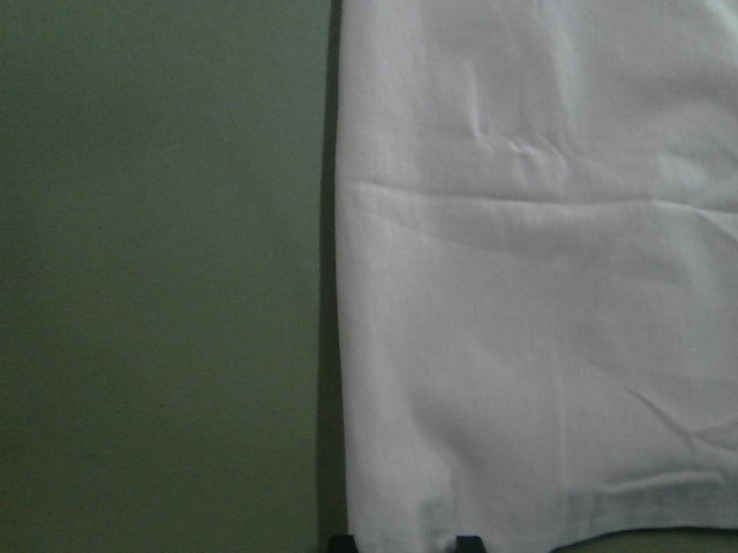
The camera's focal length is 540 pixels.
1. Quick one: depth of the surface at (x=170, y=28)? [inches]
6.4 in
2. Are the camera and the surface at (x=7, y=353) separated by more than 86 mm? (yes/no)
yes
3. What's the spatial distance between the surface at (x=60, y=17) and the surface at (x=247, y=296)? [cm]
9.8 cm
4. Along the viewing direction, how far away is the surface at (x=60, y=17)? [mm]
156 mm
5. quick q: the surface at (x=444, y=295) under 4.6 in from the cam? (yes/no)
no
